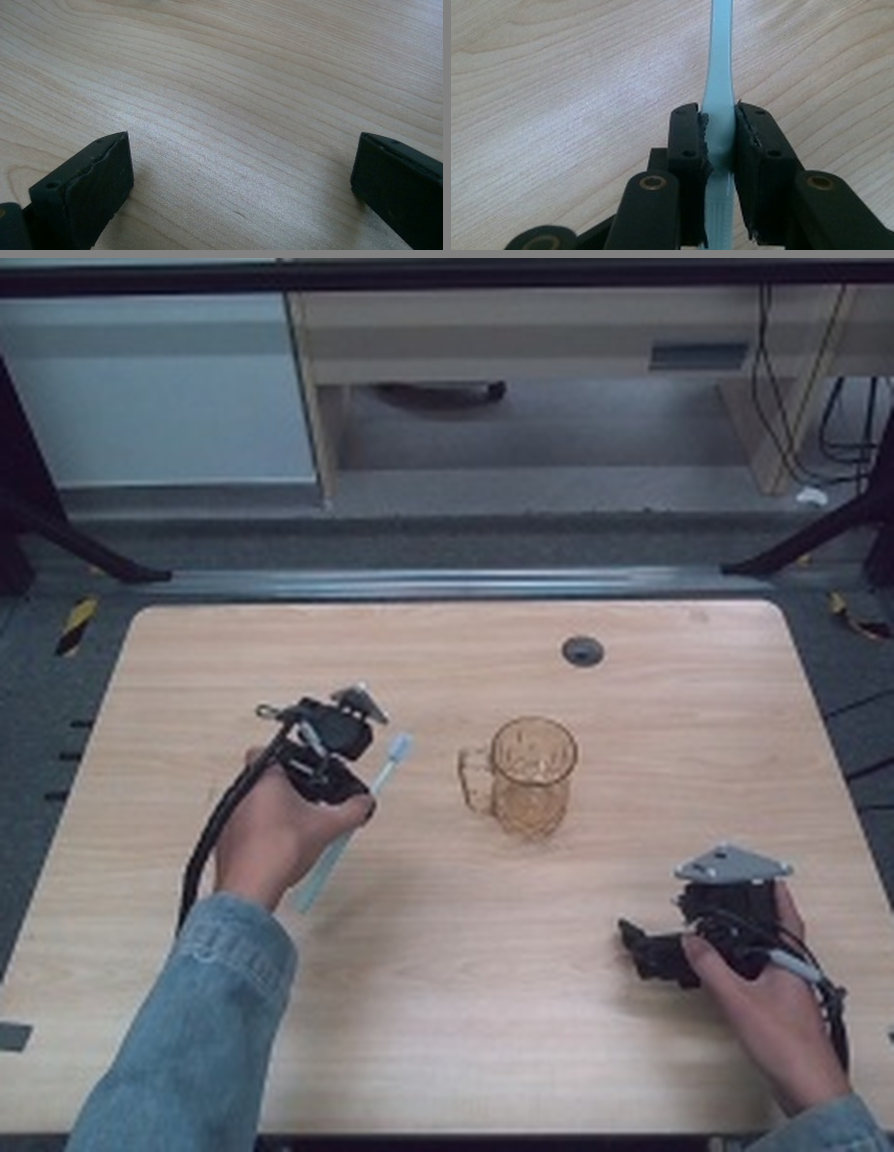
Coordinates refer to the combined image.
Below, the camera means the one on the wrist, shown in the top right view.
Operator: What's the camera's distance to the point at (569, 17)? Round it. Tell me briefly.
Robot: Roughly 0.18 metres from the viewpoint.
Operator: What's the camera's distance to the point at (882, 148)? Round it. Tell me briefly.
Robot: Roughly 0.17 metres from the viewpoint.
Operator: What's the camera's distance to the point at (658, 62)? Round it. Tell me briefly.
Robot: Roughly 0.17 metres from the viewpoint.
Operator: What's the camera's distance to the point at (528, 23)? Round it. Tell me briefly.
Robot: Roughly 0.18 metres from the viewpoint.
